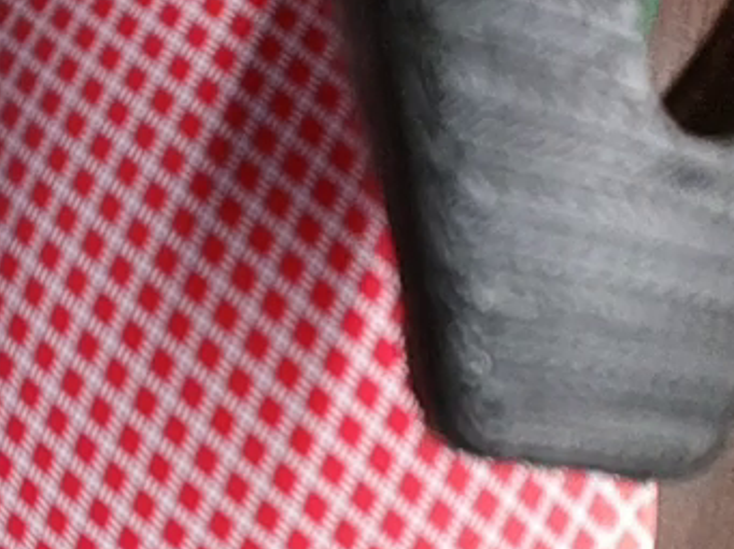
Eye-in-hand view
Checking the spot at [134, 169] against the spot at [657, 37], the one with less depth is the spot at [134, 169].
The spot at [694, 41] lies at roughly 0.272 meters from the camera.
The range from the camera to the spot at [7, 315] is 0.052 meters.
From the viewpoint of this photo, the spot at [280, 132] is 0.055 meters away.
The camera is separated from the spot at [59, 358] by 0.052 meters.
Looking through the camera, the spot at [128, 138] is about 0.054 meters away.
